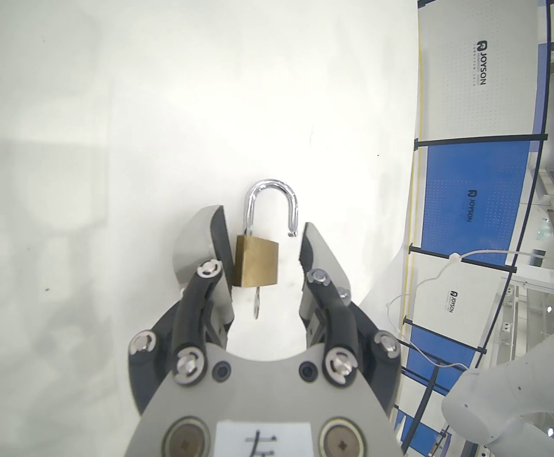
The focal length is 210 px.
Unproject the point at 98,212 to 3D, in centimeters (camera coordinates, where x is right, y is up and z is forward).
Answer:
(-8.0, 0.7, 9.4)

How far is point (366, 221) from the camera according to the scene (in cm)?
31.8

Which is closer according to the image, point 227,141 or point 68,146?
point 68,146

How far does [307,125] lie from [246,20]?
85 millimetres

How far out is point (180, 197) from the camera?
119 millimetres

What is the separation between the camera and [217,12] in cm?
10.9

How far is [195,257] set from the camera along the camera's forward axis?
0.09 m

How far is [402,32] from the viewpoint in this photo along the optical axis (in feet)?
0.90

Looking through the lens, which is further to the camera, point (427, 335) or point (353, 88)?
point (427, 335)

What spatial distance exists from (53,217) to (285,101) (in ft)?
0.52

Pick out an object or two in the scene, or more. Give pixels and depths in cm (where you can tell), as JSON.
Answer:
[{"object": "white table", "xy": [130, 130], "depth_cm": 9.5}, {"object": "key", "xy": [257, 305], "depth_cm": 18.1}, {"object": "brass padlock", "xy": [255, 261]}]

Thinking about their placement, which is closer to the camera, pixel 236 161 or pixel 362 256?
pixel 236 161

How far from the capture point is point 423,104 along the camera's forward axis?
219.1cm

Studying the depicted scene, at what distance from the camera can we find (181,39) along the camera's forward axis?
0.10 meters

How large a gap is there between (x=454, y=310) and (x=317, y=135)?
379.1 cm

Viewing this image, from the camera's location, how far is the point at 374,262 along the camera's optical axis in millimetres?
388

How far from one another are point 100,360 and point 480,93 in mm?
3039

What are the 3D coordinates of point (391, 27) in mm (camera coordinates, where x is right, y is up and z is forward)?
(161, 265, 249)
